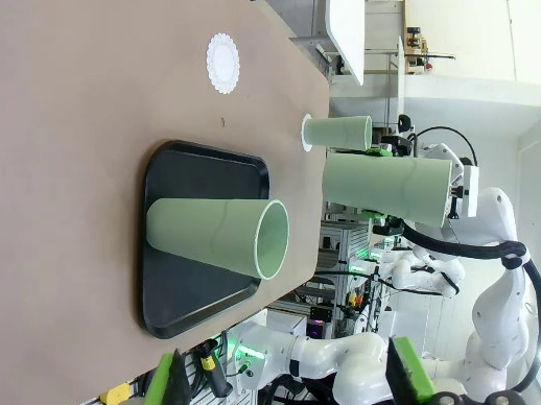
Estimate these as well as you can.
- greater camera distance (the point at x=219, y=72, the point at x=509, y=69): the point at x=509, y=69
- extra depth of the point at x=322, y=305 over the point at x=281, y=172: 76.3 in
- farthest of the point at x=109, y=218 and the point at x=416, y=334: the point at x=416, y=334
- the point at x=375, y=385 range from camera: 31.3 in
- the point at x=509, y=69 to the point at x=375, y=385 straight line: 159.3 in
